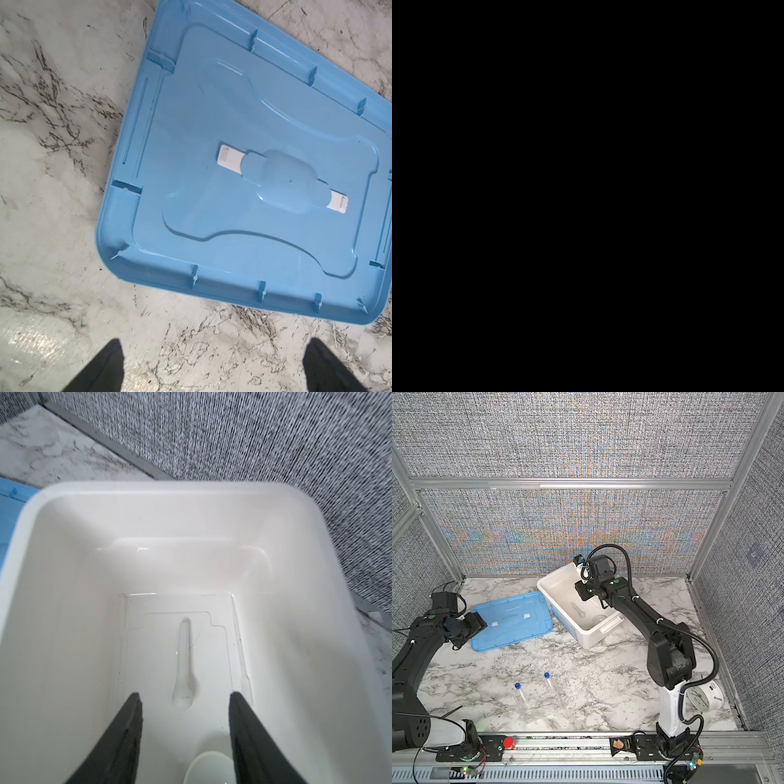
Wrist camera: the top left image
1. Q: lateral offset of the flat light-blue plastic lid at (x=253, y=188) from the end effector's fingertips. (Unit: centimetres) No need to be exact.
Right: 4 centimetres.
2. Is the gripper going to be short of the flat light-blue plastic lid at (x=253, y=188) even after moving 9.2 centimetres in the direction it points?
Yes.
